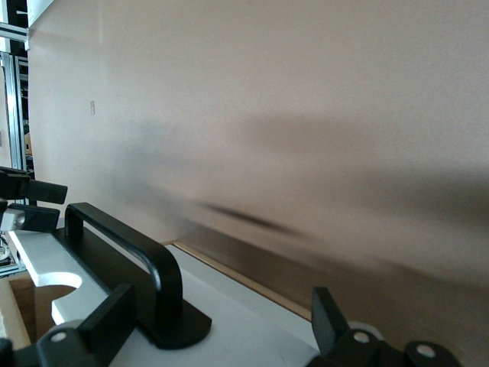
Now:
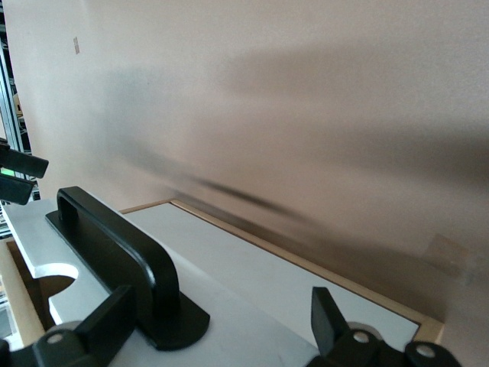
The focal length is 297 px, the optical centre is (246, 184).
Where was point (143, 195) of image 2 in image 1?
hidden
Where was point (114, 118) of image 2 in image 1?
[123, 176]
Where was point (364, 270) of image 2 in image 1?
hidden
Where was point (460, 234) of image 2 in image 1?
[440, 323]
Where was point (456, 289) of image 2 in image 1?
out of view
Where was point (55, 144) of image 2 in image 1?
hidden
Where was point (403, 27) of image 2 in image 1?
[382, 139]
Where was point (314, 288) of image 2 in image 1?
on the gripper
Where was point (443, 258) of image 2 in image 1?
hidden
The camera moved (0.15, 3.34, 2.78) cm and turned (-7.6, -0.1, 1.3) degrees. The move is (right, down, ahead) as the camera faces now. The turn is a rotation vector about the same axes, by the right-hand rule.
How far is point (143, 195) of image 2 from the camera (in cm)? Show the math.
Match in image 1: hidden, so can't triangulate
Depth ~ 49.6 cm
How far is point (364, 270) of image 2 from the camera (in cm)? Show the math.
Match in image 1: hidden, so can't triangulate
Depth ~ 23.3 cm
